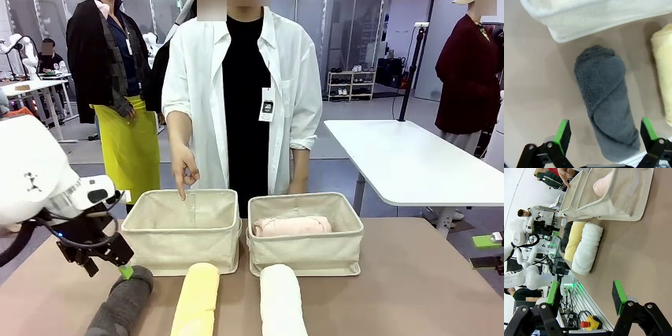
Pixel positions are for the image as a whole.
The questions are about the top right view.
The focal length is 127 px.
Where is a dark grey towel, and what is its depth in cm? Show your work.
Position in the image: (604, 101)
Opposite edges: (586, 110), (628, 96)
Size in pixels = √((628 - 586)² + (110 - 96)²) = 44 px
Actual size ≈ 6.7 cm
Depth = focal length · actual size / size in pixels = 127 · 6.7 / 44 = 19.3 cm
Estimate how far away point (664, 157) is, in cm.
9.1
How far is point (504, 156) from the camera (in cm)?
23.4
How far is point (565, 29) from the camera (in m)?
0.147
